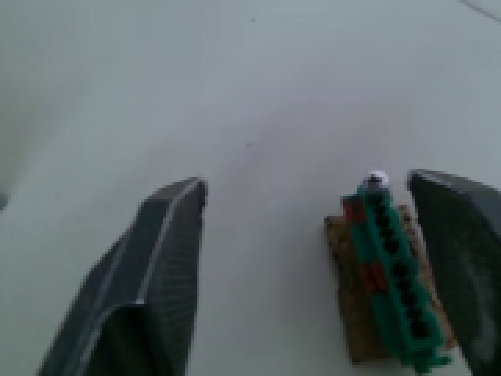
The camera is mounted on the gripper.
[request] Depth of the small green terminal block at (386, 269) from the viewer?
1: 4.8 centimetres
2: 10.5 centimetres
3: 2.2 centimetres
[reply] 2
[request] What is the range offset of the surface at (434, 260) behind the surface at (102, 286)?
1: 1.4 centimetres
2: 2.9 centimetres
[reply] 2
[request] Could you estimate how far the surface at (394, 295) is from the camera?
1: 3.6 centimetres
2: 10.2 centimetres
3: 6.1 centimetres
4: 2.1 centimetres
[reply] 2
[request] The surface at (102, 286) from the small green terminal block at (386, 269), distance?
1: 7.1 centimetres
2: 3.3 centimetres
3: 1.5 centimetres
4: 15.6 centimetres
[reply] 1
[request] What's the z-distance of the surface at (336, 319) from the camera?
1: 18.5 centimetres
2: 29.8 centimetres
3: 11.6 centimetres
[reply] 3
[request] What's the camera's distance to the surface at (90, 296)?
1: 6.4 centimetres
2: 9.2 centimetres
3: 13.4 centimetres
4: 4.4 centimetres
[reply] 1
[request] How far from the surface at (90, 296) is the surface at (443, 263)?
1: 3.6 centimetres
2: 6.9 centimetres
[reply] 2
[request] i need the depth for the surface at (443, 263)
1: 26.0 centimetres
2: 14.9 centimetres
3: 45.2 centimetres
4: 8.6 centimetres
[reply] 4
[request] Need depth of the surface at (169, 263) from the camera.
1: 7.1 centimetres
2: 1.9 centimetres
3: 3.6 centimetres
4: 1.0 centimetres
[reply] 1
